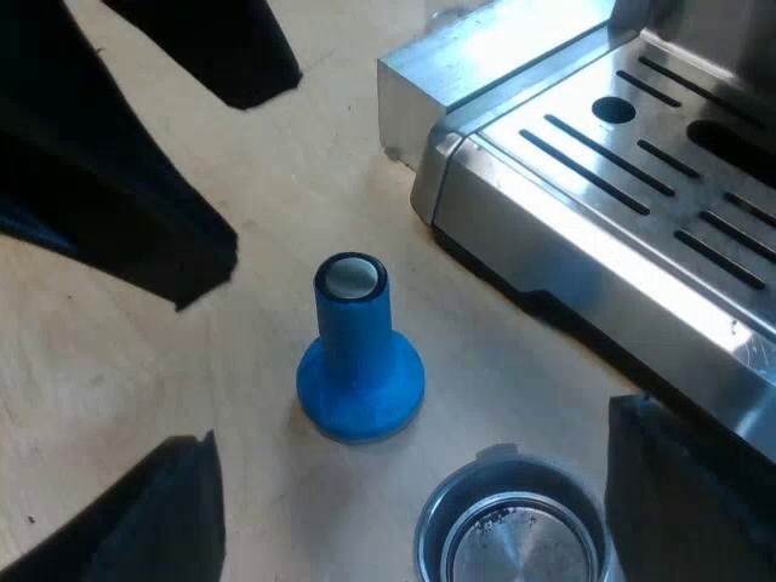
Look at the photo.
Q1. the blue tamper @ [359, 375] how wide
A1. 0.041 m

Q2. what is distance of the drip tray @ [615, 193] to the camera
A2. 0.291 m

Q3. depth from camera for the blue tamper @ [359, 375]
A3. 0.268 m

